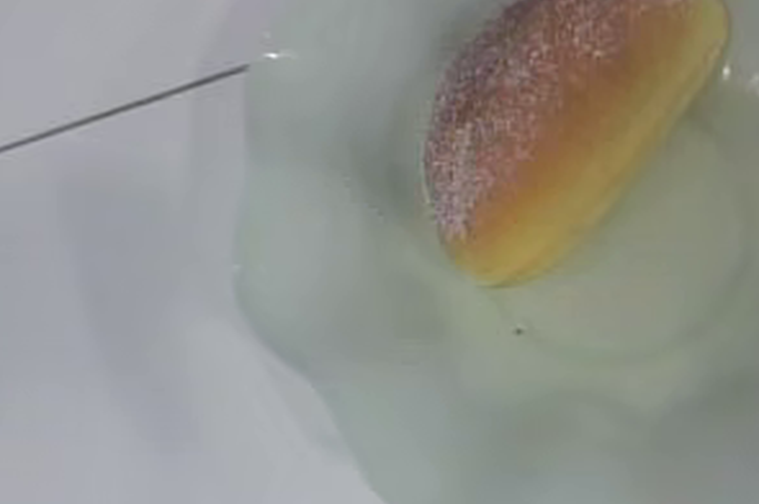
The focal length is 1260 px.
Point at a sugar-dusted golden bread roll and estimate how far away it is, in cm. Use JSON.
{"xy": [567, 91], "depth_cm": 35.4}
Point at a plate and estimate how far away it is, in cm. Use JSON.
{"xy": [739, 345], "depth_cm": 40.2}
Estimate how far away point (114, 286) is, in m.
0.42
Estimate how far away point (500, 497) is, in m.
0.35
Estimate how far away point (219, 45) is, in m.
0.44
